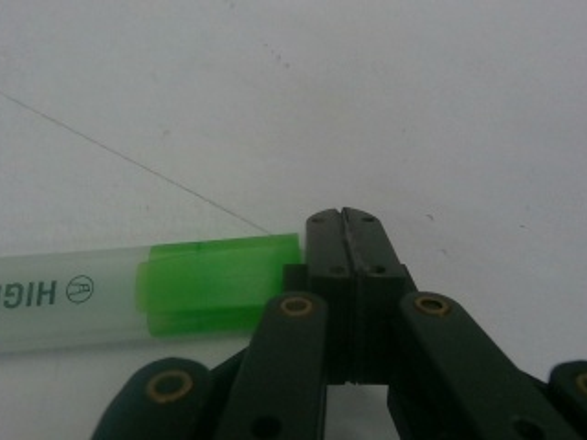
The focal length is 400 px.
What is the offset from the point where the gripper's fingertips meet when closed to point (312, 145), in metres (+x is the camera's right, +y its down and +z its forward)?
(-0.006, -0.030, 0.016)

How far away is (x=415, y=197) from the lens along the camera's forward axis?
0.396ft

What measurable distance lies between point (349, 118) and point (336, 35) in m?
0.04

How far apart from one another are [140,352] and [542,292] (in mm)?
113

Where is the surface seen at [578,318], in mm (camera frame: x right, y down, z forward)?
(79, 27, 107)

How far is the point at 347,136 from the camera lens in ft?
0.42

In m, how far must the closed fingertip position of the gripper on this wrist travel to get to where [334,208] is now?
0.01

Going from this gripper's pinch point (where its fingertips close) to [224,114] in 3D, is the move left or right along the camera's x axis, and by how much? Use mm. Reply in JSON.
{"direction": "left", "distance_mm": 35}

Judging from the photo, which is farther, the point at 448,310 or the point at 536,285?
the point at 536,285

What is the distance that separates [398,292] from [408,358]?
0.042ft

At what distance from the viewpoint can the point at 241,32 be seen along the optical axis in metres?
0.14

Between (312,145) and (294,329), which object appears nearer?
(294,329)

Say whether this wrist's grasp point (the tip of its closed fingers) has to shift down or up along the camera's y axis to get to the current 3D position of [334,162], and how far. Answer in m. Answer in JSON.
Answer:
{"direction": "up", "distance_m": 0.025}

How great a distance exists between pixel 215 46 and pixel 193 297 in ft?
0.30

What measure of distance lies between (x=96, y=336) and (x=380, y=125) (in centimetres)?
10.4

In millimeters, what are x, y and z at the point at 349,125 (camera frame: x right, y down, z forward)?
(18, -31, 130)

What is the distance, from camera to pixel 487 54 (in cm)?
13.7

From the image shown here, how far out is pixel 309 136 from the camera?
0.424 ft

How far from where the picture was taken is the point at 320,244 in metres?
0.08

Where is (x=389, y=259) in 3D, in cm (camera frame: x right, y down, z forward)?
(1.9, 0.8, 7.9)

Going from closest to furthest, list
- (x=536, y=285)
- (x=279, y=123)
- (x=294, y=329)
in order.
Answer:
(x=294, y=329) < (x=536, y=285) < (x=279, y=123)

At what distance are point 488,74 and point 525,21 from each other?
28 millimetres

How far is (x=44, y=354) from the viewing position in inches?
4.34

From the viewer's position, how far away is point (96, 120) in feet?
0.44

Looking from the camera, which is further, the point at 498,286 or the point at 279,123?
the point at 279,123

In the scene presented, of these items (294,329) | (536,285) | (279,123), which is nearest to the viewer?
(294,329)

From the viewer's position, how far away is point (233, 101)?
0.14 meters
